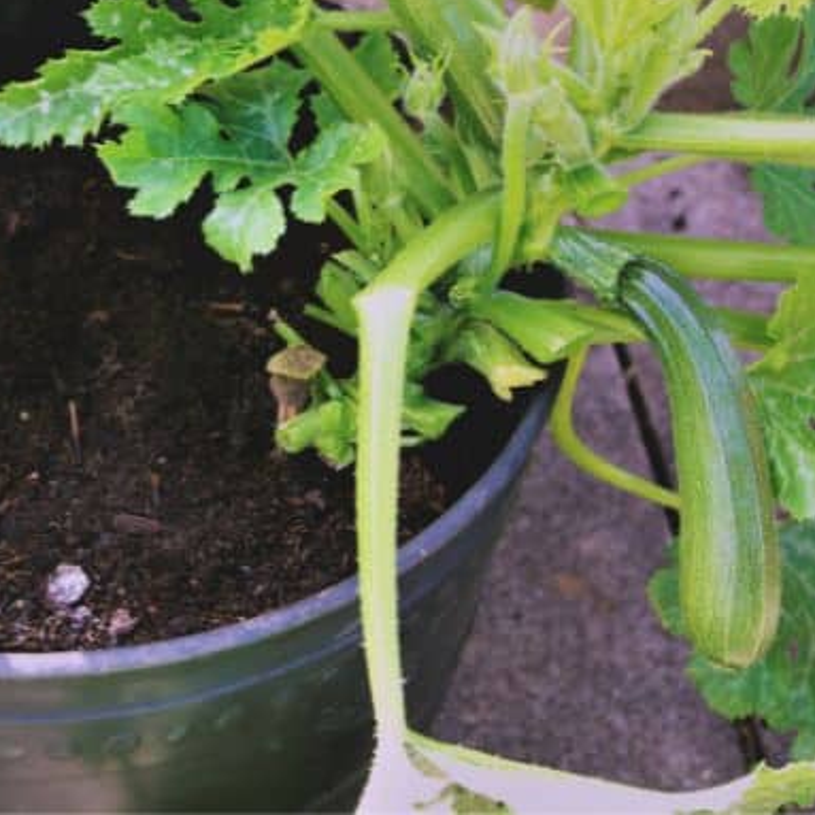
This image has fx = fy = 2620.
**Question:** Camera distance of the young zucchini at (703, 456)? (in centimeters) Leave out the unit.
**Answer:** 99.2

